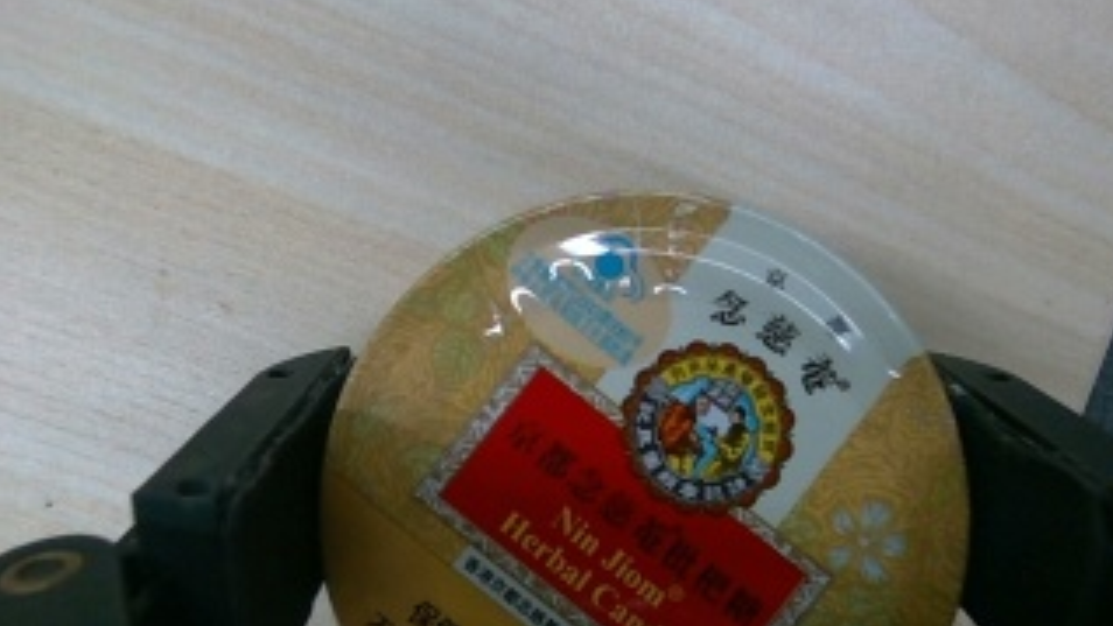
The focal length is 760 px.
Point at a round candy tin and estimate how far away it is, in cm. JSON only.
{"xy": [645, 484], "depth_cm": 7.1}
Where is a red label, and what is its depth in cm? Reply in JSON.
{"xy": [677, 578], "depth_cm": 7.1}
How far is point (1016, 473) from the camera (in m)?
0.071
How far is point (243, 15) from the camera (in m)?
0.103
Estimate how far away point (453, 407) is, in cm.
7.1
